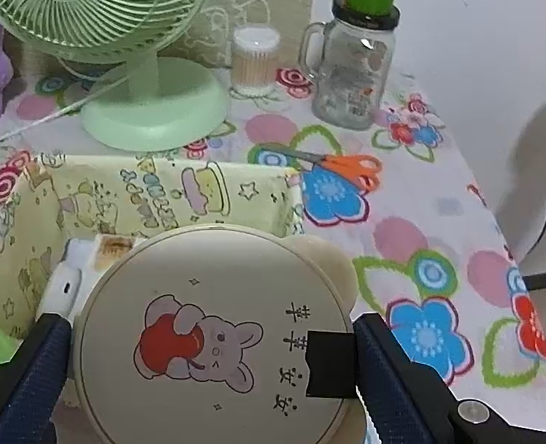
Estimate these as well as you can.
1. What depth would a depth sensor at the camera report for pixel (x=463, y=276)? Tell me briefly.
The range from the camera to pixel (x=463, y=276) is 15.2 inches.
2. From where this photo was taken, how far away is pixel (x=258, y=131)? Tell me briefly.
Pixel (x=258, y=131) is at a depth of 19.3 inches.
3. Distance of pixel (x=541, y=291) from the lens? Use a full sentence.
Seen from the camera, pixel (x=541, y=291) lies at a depth of 50.7 inches.
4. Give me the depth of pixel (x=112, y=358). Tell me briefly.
From the lens, pixel (x=112, y=358) is about 4.2 inches away.
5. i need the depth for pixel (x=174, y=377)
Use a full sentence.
The distance from the camera to pixel (x=174, y=377) comes out to 4.2 inches.
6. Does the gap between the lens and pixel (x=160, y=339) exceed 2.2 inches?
Yes.
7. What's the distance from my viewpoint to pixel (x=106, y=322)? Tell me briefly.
The z-distance from the camera to pixel (x=106, y=322) is 4.4 inches.
